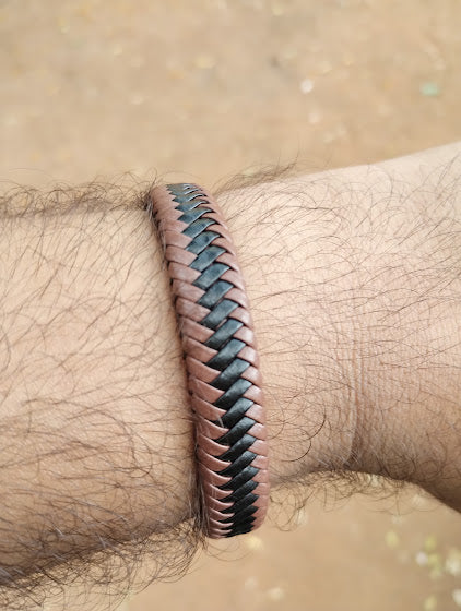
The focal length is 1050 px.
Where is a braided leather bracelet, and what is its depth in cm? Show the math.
Location: (215, 357)
Endpoints: (186, 183), (245, 530)
Size in pixels = √((245 - 186)² + (530 - 183)²) = 352 px
True size ≈ 6.5 cm
Depth = focal length · true size / size in pixels = 1050 · 6.5 / 352 = 19.4 cm
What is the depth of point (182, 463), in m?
0.20
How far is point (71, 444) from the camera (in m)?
0.19
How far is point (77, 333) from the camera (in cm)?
19.4
